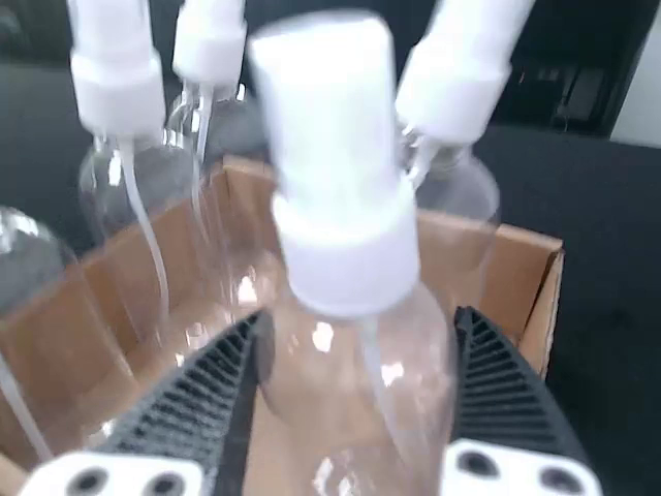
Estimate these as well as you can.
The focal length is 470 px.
> What is the distance between the camera and the box located at (522,269)? Answer in cm. Answer in JSON.
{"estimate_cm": 19.0}
> What's the as-the-crow-flies distance from the surface at (581,377) to the box located at (522,269)? Answer in cm. Answer in JSON.
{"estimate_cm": 4.7}
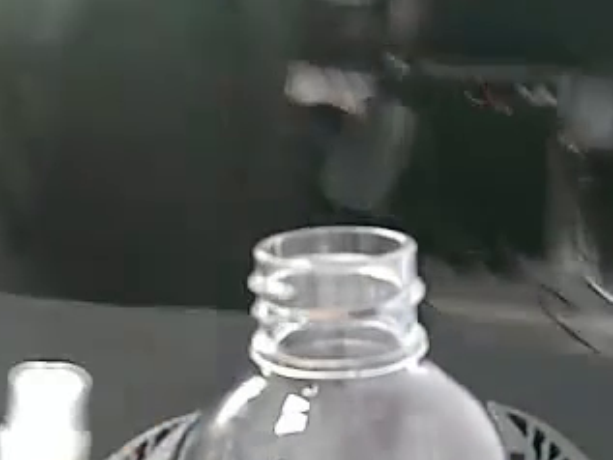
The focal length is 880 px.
> What is the distance between the camera and the surface at (579,134)? Answer in cm. Answer in JSON.
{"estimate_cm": 179.8}
> What's the as-the-crow-flies distance from the surface at (116,414) to the surface at (31,404)? Answer in cm. Answer in JSON.
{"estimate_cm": 17.6}
